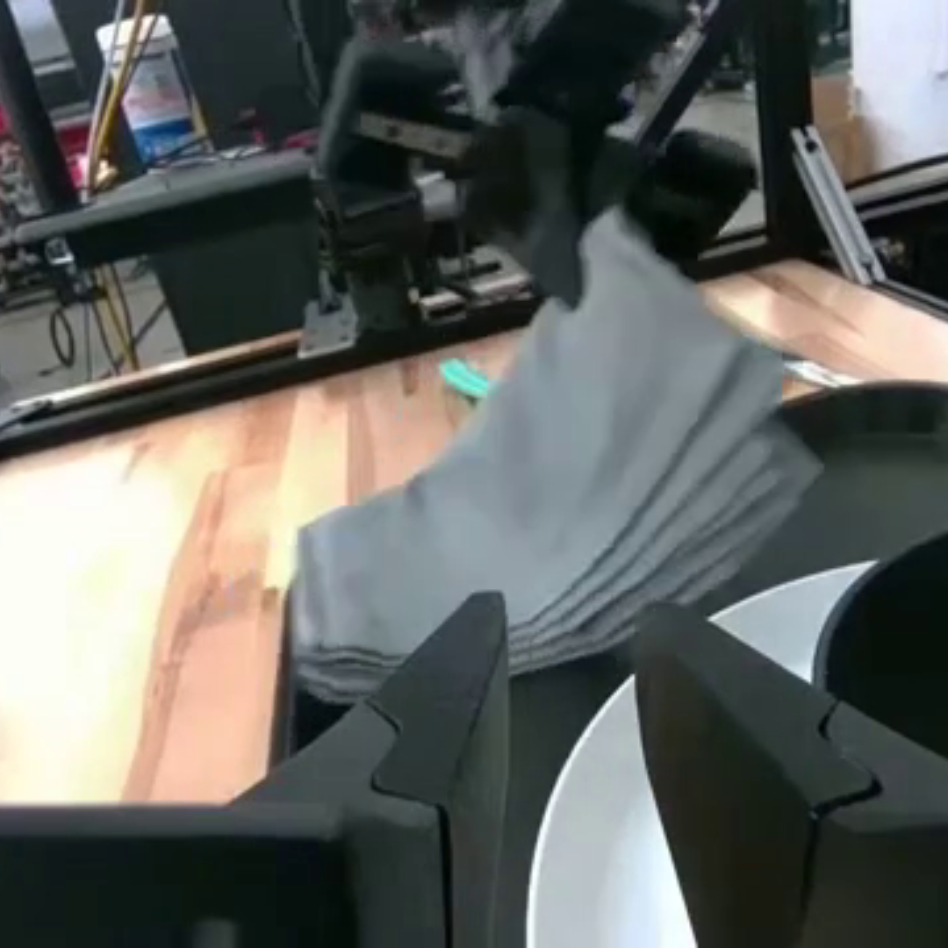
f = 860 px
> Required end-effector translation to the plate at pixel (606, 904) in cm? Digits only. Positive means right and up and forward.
1.9, -12.4, 7.4
